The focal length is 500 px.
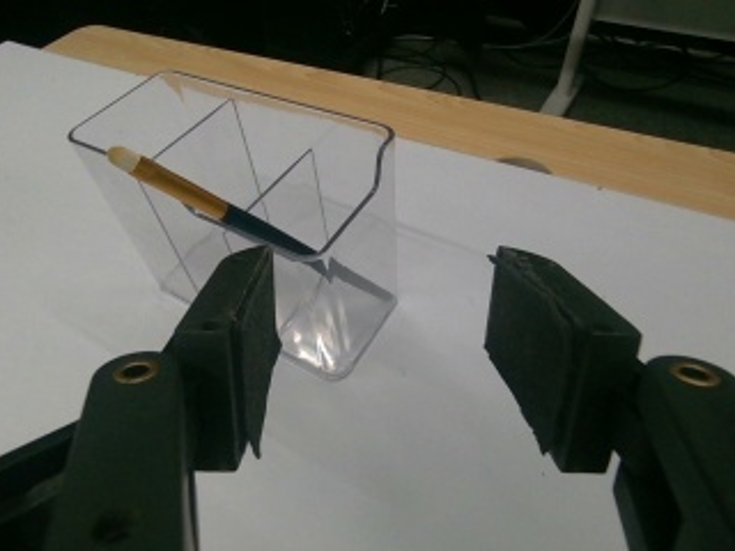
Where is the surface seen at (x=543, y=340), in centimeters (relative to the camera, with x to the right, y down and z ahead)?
(2.9, 1.1, 8.4)

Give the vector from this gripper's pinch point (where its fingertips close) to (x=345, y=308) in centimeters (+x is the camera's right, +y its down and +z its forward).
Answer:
(-1.2, 0.7, 9.1)

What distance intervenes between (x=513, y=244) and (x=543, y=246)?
1.6cm

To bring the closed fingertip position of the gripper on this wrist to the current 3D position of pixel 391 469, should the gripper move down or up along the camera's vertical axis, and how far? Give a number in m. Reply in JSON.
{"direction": "down", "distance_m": 0.074}

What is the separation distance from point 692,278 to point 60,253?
36.0 centimetres

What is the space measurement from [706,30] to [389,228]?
1549mm

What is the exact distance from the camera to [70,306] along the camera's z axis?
0.902 feet

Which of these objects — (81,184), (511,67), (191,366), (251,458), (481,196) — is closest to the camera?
(191,366)

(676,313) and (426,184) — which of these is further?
(426,184)

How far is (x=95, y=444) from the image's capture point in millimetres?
55

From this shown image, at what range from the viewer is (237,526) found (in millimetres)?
197

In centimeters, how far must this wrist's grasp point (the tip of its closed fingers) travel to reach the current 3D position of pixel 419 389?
12.8

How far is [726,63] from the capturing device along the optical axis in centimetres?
171.5

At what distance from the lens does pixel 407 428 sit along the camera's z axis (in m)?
0.219

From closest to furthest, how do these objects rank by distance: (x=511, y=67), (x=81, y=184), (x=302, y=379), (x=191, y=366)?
1. (x=191, y=366)
2. (x=302, y=379)
3. (x=81, y=184)
4. (x=511, y=67)

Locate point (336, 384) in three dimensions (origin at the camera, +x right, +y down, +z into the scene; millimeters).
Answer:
(-15, 51, 235)

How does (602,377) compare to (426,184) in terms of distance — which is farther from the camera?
(426,184)

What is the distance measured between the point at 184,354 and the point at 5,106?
19.22 inches

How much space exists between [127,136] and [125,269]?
94 mm

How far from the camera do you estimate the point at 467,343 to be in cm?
24.4

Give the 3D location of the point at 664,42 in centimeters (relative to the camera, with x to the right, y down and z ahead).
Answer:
(101.2, -79.5, 173.7)

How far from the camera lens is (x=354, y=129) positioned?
19.7cm

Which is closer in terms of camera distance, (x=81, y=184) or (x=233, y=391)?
(x=233, y=391)

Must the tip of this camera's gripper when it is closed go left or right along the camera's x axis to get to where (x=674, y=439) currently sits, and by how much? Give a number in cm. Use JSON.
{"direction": "right", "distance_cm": 3.3}

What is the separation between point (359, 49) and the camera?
1.767 m

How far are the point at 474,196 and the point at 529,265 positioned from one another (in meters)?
0.224

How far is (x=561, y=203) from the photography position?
0.992ft
